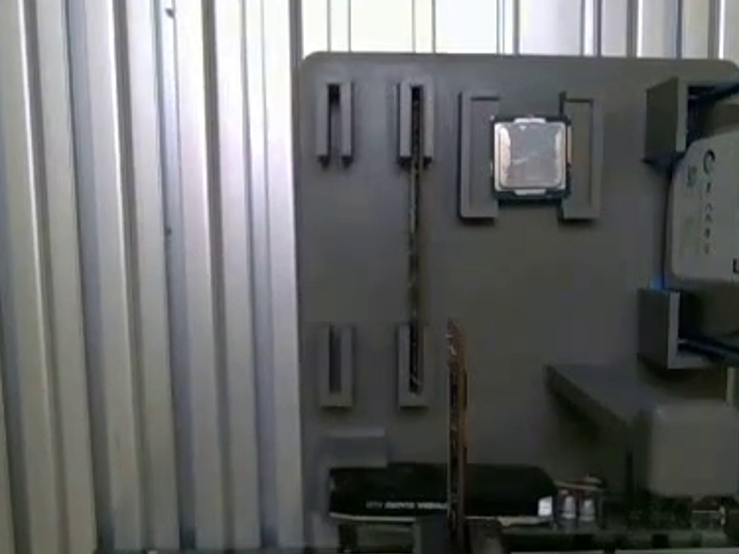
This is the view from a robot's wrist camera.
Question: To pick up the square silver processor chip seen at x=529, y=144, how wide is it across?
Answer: Probably around 3.4 centimeters.

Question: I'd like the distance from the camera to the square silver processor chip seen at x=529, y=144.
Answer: It's 34.4 centimeters away.

